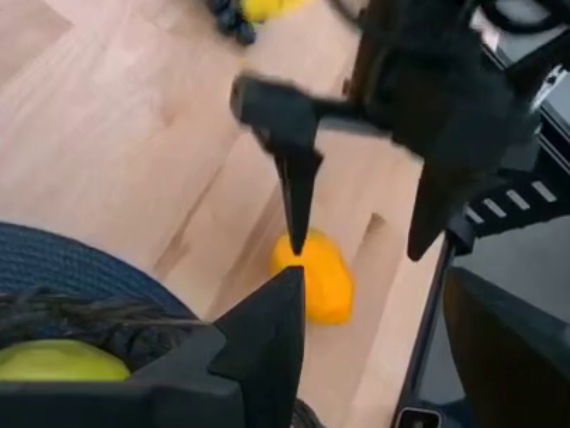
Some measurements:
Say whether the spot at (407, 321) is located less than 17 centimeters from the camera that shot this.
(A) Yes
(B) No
B
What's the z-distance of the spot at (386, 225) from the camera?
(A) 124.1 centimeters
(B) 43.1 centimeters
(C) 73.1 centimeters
B
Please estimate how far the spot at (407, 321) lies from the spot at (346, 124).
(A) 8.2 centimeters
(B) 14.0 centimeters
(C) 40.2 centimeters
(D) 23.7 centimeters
D
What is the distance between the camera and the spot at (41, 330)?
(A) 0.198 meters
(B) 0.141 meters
A
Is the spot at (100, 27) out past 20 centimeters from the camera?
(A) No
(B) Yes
B
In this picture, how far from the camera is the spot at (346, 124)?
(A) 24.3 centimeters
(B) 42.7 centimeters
A
